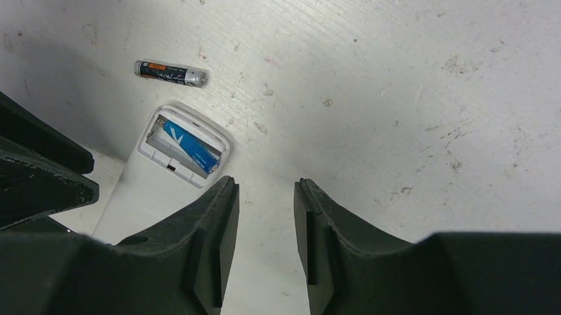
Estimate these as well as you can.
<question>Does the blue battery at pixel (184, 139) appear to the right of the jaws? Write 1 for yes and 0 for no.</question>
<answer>0</answer>
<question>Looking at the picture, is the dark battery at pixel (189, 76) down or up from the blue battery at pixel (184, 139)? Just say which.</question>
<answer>up</answer>
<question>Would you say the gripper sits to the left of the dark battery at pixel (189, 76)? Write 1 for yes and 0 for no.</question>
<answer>0</answer>
